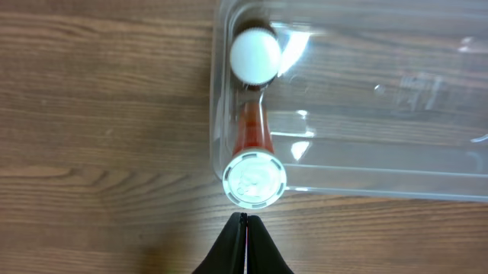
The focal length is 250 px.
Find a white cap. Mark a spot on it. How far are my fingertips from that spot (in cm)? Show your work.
Where the fingertips would meet: pixel (242, 225), depth ≈ 9.5 cm
White cap: pixel (255, 49), depth ≈ 13.3 cm
Ahead = object depth - fingertip depth = 13.3 - 9.5 = 3.8 cm
Right of the fingertips ≈ 0.6 cm
Down from the fingertips ≈ -8.1 cm
Straight-line distance = √(ahead² + right² + down²) = √(3.8² + 0.6² + (-8.1)²) = 9.0 cm
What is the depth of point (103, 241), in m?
0.317
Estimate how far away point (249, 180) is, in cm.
12.9
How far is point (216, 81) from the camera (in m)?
0.252
